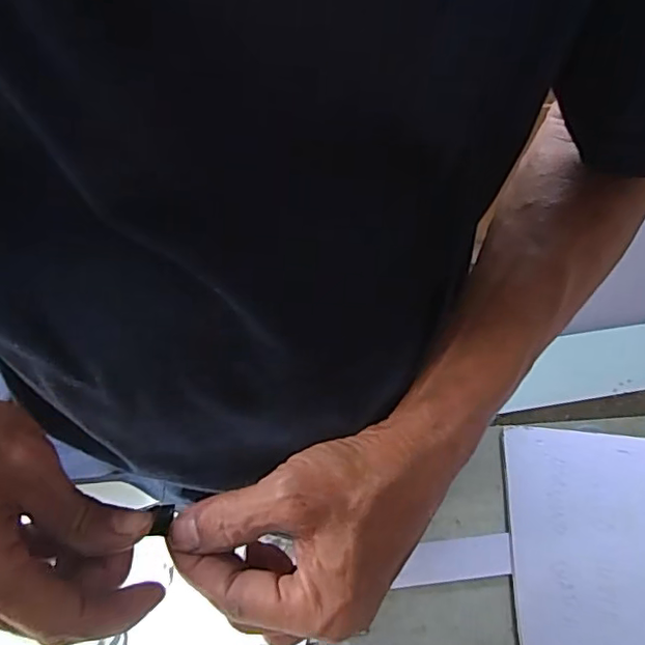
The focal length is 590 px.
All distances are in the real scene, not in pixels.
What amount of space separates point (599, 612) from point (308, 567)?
0.891 ft

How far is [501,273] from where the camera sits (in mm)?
306

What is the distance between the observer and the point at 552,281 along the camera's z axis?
29.0 centimetres

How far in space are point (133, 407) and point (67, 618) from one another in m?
0.10

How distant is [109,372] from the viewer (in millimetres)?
269

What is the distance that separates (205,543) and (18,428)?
0.297 ft

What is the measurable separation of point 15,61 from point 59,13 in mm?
21

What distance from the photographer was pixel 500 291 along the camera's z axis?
0.30 metres

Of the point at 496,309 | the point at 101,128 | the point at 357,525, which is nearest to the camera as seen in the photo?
the point at 101,128

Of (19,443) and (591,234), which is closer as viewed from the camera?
(19,443)

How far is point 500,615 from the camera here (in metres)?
0.40

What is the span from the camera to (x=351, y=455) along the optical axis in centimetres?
24.2

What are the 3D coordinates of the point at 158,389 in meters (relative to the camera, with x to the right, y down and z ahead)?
(-0.076, 0.032, 0.274)

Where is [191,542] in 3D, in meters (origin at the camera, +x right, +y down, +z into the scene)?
(-0.058, 0.097, 0.255)

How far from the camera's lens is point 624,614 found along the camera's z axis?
39.1 centimetres

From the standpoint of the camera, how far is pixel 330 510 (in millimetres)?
232

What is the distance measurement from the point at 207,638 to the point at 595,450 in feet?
1.06

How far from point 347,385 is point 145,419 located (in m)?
0.10

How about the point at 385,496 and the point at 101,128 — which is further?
the point at 385,496

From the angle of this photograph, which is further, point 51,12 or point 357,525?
point 357,525

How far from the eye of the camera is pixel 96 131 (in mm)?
202

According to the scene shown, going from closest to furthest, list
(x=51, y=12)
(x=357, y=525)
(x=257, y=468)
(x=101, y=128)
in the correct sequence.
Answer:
(x=51, y=12)
(x=101, y=128)
(x=357, y=525)
(x=257, y=468)

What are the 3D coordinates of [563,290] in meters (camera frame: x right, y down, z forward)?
(0.118, -0.015, 0.288)
